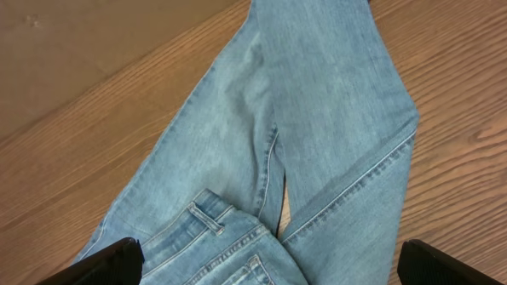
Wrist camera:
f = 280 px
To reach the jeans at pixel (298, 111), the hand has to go right.
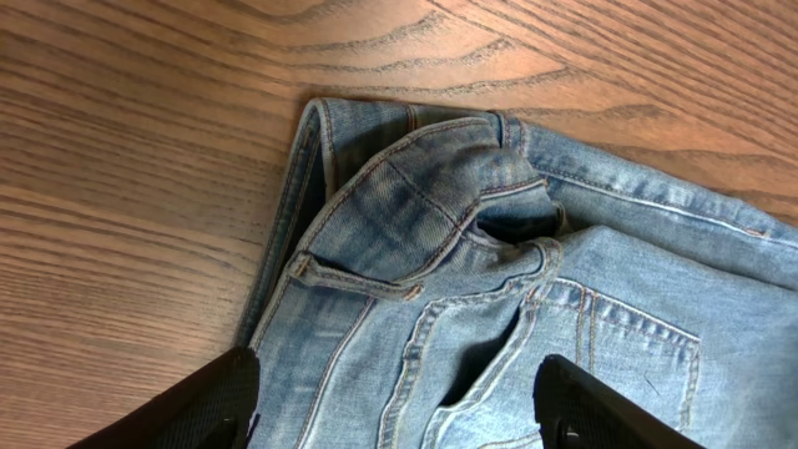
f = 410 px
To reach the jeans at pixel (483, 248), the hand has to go right.
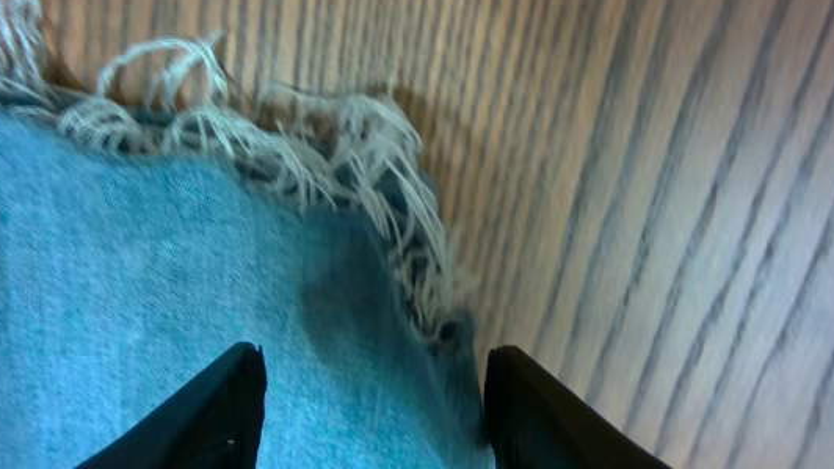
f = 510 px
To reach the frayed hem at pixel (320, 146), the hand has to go left.
